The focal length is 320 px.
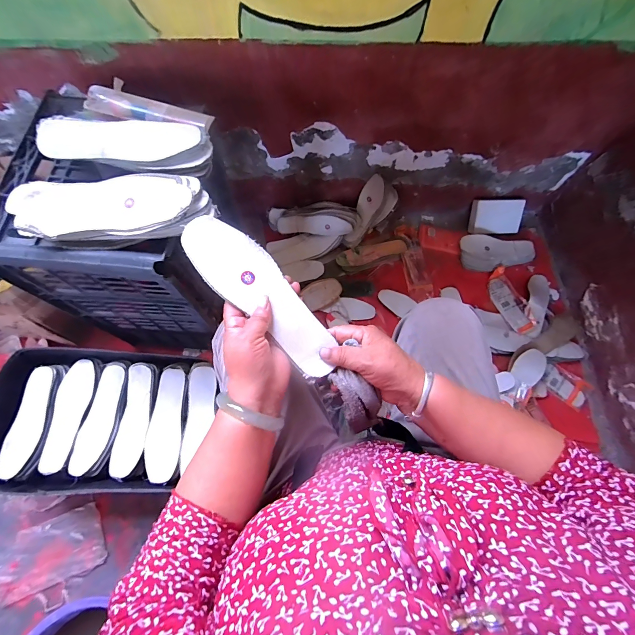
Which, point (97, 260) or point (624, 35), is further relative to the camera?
point (624, 35)

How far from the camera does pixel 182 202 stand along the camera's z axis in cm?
43.2

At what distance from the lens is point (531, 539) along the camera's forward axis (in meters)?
0.222

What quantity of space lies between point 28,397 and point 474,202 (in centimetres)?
129.8

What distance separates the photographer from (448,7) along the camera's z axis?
56.0cm

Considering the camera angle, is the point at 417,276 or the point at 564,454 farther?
the point at 417,276

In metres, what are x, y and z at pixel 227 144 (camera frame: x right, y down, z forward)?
(-0.222, -0.429, 0.787)

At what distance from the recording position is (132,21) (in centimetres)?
54.4

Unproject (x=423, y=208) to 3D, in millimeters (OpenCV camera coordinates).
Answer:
(365, -377, 1096)

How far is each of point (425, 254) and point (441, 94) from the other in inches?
16.73

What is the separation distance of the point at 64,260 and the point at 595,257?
4.006 feet

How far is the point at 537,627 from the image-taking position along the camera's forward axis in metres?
0.162

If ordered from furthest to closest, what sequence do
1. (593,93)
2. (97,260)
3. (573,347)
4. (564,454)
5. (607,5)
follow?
(573,347) → (593,93) → (607,5) → (97,260) → (564,454)

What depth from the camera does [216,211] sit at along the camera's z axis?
48.0 centimetres

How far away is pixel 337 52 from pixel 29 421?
3.238 feet

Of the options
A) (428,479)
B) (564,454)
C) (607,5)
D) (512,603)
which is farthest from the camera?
(607,5)

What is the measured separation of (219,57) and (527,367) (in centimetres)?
100.3

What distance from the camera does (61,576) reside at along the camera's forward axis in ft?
2.274

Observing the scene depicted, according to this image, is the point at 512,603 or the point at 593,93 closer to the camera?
the point at 512,603

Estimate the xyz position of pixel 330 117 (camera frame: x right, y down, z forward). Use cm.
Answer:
(2.9, -46.0, 72.9)

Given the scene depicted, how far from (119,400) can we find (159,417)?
4.26 inches

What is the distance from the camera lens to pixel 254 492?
1.046ft

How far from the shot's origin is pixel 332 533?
0.785ft
